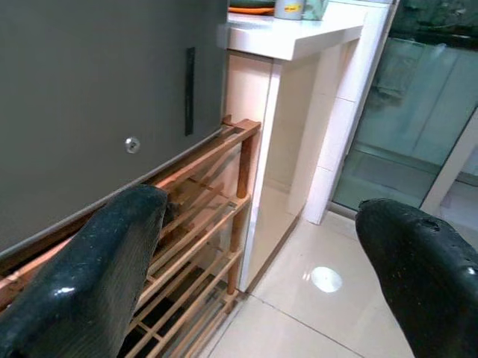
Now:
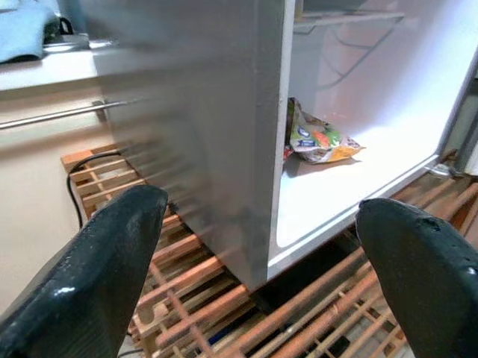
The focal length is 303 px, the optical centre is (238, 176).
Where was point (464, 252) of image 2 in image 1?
on the gripper
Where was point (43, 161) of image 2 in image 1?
out of view
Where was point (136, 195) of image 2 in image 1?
on the gripper
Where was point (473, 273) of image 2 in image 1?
on the gripper
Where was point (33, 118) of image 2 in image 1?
out of view
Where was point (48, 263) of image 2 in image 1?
on the gripper
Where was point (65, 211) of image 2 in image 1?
out of view
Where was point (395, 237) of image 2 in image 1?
on the gripper
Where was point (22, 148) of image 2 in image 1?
out of view
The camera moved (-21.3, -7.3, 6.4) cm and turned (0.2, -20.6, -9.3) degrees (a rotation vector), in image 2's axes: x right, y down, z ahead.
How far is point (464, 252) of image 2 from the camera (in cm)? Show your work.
Match in image 1: it moves with the camera, so can't triangulate
Estimated depth ≈ 6.5 cm
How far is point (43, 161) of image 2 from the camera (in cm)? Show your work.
Match in image 1: out of view, so can't triangulate
Estimated depth ≈ 46.7 cm
